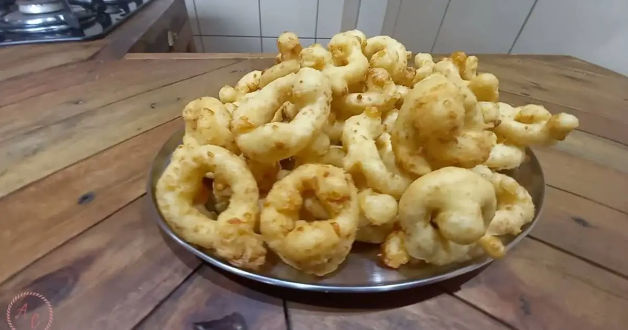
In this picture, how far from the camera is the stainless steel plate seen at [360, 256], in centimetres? It's roughly 36.4cm from the lens.
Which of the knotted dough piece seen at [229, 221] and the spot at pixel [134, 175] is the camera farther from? That's the spot at pixel [134, 175].
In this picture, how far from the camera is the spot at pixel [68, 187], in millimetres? 461mm or so.
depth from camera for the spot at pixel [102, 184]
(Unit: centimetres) Maybe 46.8cm.
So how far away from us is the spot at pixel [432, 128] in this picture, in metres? Looks like 0.349m.
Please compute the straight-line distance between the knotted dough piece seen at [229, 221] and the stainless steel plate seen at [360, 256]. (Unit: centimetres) 9.3cm or so.
